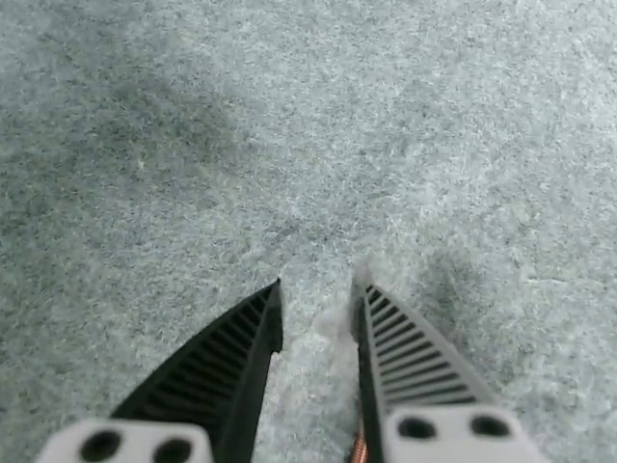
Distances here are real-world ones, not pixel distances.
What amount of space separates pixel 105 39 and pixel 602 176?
32.3 cm

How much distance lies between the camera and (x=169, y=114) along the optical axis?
251mm

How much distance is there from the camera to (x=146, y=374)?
0.22 m

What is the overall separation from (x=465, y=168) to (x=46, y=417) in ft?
0.86

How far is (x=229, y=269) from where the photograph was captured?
0.767 ft

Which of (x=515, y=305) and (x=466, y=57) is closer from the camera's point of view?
(x=515, y=305)

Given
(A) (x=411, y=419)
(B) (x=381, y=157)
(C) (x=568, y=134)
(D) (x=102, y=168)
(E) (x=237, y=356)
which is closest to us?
(A) (x=411, y=419)

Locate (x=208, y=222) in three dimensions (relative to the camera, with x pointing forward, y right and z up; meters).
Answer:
(0.239, -0.054, 0.005)

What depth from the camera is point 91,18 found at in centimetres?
25.7

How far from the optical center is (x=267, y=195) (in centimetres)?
24.7

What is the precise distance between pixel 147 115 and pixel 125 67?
33 mm

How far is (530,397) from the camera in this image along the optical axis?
24.5 cm

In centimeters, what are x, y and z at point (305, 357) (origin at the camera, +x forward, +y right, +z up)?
(22.9, -0.1, -6.6)

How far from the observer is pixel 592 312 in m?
0.26

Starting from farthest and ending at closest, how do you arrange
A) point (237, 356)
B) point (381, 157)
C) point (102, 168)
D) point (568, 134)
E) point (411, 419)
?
1. point (568, 134)
2. point (381, 157)
3. point (102, 168)
4. point (237, 356)
5. point (411, 419)

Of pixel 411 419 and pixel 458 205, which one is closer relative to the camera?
pixel 411 419

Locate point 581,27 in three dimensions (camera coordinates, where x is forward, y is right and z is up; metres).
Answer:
(0.314, 0.198, 0.148)

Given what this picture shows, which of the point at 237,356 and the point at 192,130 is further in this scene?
the point at 192,130

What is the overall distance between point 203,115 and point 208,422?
205 millimetres

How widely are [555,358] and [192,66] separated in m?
0.27

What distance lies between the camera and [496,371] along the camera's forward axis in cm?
24.5

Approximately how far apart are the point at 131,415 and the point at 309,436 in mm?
161

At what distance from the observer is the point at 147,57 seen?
0.26 m
